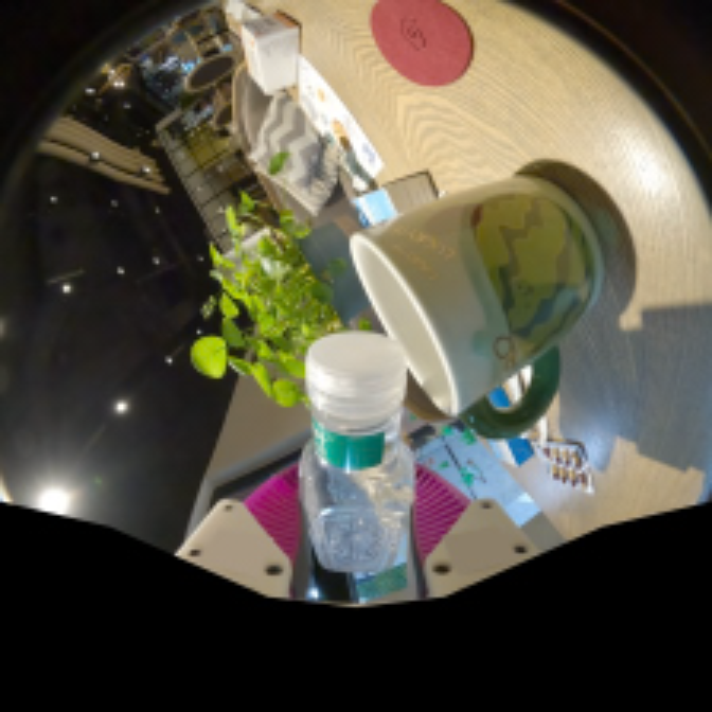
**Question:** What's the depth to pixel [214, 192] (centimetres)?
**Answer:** Approx. 472.3 centimetres.

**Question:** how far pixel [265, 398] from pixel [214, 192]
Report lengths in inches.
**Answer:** Approx. 200.2 inches.

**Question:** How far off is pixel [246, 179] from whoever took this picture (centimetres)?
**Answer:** Approx. 471.3 centimetres.

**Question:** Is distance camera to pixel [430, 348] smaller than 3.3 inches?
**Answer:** No.

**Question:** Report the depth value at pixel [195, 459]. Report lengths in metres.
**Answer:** Approx. 2.272 metres.

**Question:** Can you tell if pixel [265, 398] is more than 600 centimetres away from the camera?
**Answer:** No.

